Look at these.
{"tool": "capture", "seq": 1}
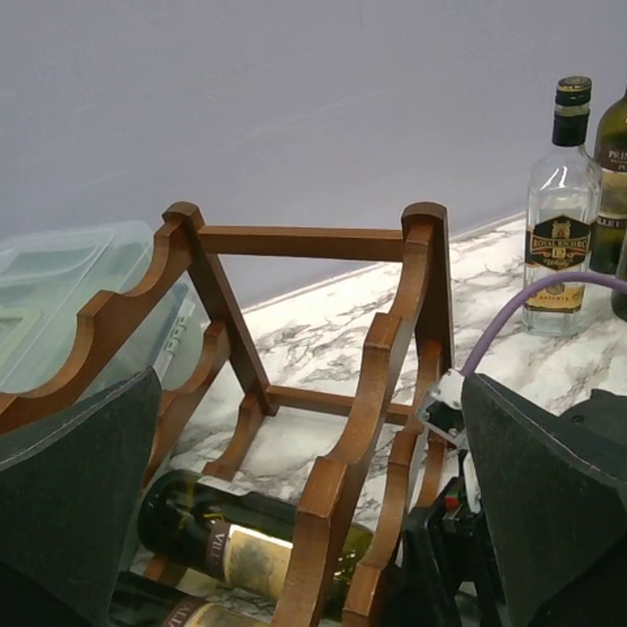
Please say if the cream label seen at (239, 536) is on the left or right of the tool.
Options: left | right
left
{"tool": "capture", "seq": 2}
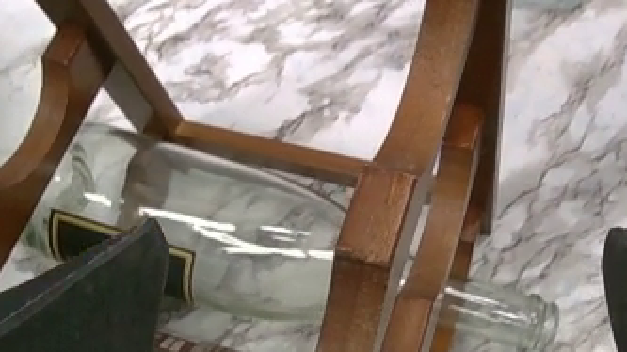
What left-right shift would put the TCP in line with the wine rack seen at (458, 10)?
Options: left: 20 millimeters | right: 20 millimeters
right: 20 millimeters
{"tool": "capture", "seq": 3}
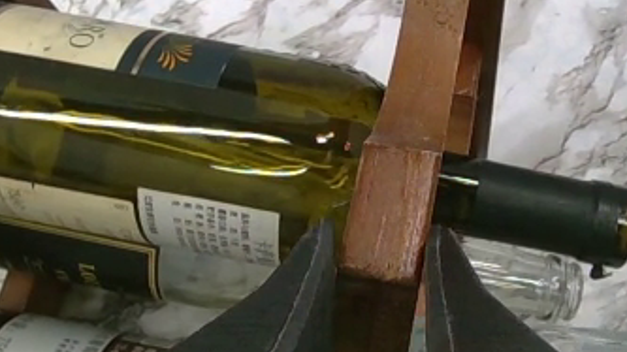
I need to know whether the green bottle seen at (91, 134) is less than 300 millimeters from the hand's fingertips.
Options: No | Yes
Yes
